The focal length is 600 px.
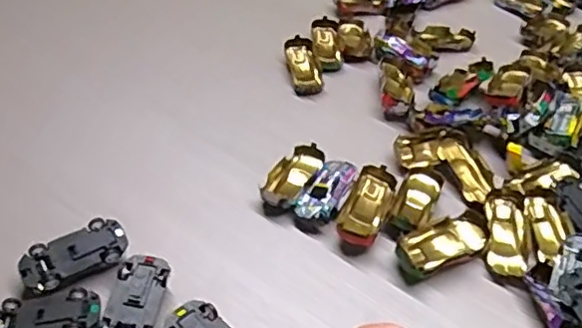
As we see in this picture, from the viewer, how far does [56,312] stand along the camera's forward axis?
352mm

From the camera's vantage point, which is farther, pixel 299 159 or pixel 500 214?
pixel 299 159

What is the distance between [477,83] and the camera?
51.5cm

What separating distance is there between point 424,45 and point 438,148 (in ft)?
0.479

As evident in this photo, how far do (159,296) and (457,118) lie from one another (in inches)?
10.56

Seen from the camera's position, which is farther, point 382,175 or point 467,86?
point 467,86

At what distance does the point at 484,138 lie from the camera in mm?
497

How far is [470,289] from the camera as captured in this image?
0.396 m

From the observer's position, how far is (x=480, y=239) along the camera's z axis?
1.326 ft

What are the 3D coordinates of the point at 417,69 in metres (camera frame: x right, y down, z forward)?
(0.114, -0.086, 0.541)

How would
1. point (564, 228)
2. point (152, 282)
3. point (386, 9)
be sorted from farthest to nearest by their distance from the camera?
point (386, 9)
point (564, 228)
point (152, 282)

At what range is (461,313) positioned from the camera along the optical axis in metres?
0.384

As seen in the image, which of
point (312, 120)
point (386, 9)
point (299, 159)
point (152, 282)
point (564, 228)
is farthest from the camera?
point (386, 9)

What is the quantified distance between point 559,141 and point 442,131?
0.312 ft

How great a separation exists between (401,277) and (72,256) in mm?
213

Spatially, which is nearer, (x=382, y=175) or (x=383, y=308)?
(x=383, y=308)

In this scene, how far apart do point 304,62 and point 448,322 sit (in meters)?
0.282

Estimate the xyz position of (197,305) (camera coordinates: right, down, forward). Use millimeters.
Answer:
(-56, 84, 361)

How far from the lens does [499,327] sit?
14.87 inches

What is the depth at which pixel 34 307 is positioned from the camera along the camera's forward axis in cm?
35.6

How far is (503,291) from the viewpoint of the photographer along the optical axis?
39.5 cm

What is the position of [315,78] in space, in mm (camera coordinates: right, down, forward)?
(22, -78, 547)
